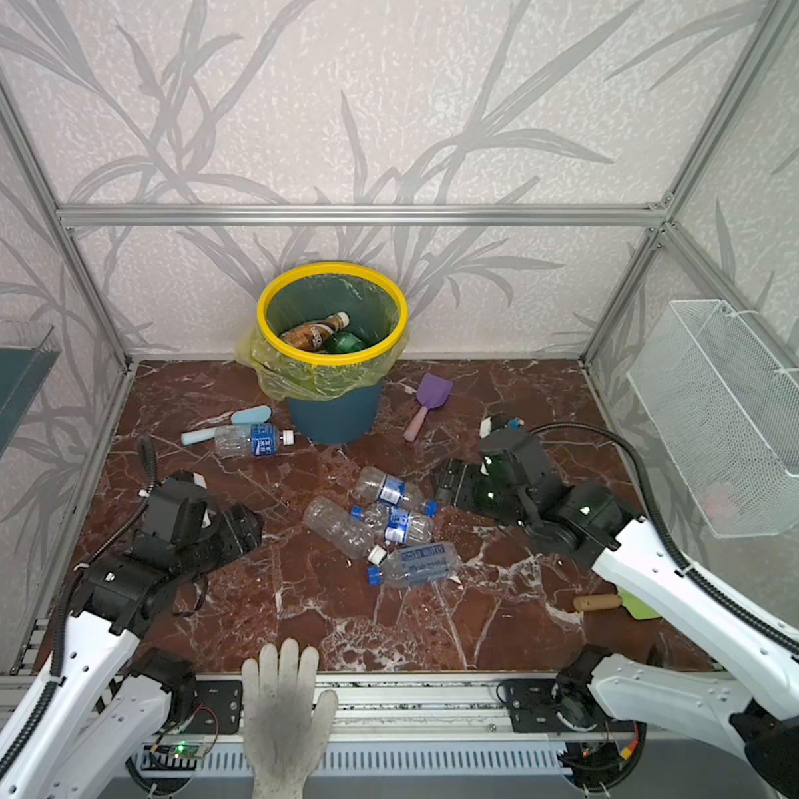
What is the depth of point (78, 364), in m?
1.090
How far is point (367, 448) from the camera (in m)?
1.071
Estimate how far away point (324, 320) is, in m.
1.028
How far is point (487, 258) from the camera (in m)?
1.084
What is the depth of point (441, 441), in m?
1.085
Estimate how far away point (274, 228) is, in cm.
102.2
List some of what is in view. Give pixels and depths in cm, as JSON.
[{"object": "brown tea bottle", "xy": [305, 337], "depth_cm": 97.8}, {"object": "green soda bottle", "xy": [337, 343], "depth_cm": 103.1}, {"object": "clear ribbed bottle white cap", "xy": [353, 535], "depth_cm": 87.7}, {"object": "aluminium base rail", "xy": [208, 707], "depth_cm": 74.4}, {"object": "yellow plastic bin liner", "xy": [291, 381], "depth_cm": 88.1}, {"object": "aluminium frame crossbar", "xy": [72, 216], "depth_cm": 96.0}]
